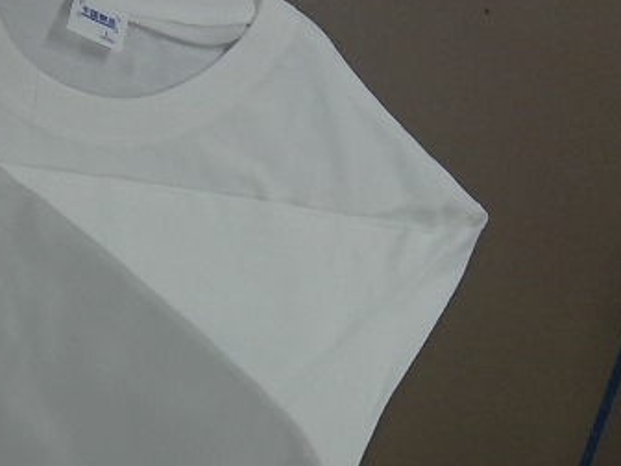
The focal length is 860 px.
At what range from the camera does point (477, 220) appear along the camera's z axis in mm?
571

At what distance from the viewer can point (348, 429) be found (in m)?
0.53

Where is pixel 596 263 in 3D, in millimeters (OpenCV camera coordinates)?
(199, 22, 630)

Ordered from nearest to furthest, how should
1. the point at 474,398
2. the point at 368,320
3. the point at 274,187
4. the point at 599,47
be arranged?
the point at 274,187 → the point at 368,320 → the point at 474,398 → the point at 599,47

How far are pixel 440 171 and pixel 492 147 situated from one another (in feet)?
0.15

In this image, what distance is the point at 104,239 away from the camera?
45.2 centimetres

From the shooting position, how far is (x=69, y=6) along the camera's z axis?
0.44 m

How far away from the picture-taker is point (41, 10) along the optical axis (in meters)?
0.43

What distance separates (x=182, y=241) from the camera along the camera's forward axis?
473 mm

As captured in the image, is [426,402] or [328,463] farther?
[426,402]

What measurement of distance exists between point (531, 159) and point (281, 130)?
18.9 cm

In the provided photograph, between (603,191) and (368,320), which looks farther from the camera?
(603,191)

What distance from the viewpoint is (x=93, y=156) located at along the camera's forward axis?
0.45 m

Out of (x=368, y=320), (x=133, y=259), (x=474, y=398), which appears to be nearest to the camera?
(x=133, y=259)

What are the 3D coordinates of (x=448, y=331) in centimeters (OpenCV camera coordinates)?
(8.9, 6.5, 56.9)

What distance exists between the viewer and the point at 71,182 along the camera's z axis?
1.451 feet

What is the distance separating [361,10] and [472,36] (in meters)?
0.08

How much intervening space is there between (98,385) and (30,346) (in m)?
0.03

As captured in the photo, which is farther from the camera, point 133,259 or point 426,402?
point 426,402

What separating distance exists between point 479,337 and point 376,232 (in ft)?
0.36

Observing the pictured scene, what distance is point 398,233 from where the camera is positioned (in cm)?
54.2

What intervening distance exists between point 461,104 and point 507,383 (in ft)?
0.62

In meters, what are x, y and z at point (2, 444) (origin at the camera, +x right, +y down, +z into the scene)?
(-0.087, 0.060, 0.232)
